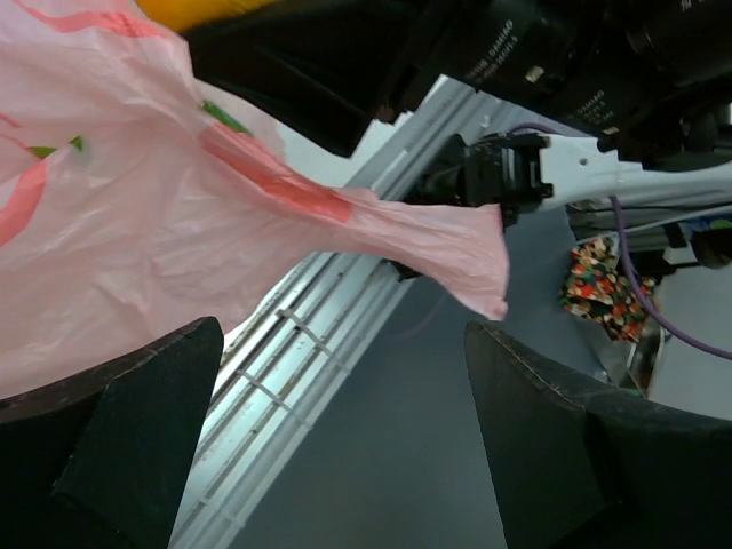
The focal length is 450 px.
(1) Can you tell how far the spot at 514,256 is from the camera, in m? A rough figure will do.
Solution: It's 0.64 m away.
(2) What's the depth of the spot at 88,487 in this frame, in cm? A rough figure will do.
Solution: I'd estimate 8 cm.
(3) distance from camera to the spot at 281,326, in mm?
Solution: It's 422 mm away.
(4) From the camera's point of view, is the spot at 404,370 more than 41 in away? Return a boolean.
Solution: false
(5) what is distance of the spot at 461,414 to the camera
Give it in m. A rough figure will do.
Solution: Somewhere near 0.56 m.
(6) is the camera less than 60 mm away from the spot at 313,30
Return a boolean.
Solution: false
